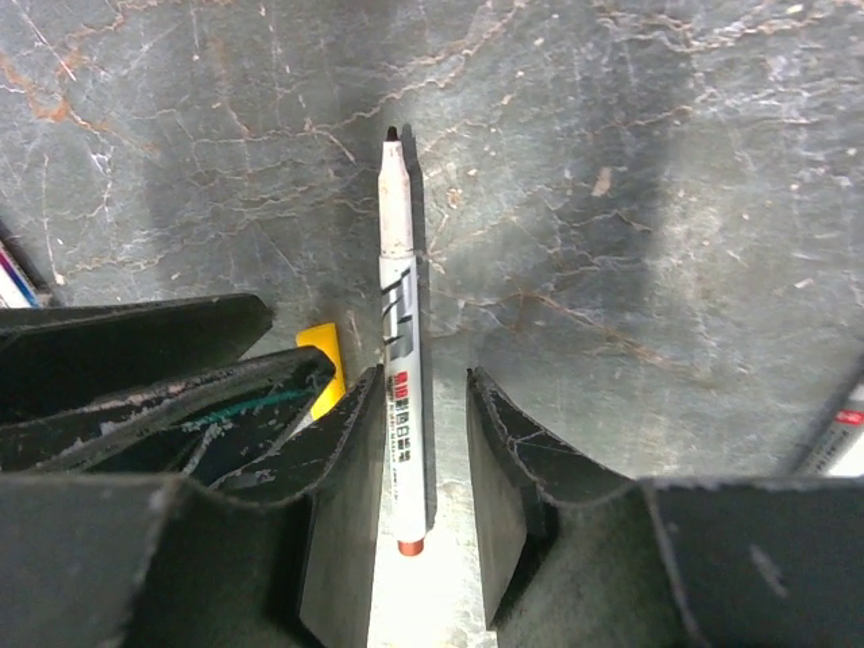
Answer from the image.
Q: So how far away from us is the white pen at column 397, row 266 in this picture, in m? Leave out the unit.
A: 0.137
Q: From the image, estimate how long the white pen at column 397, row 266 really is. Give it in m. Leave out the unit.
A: 0.126
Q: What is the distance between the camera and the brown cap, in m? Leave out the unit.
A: 0.164
